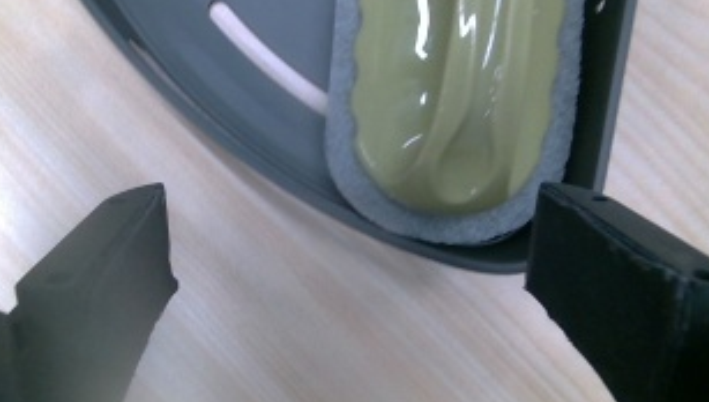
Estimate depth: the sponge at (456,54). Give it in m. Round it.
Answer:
0.14 meters
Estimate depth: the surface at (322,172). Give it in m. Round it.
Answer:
0.19 meters
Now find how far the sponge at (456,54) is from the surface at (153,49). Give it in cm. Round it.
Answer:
11 centimeters
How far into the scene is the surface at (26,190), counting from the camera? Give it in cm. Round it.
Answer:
18 centimeters
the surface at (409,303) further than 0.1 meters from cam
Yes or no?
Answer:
yes
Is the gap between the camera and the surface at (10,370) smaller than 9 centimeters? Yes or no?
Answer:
yes
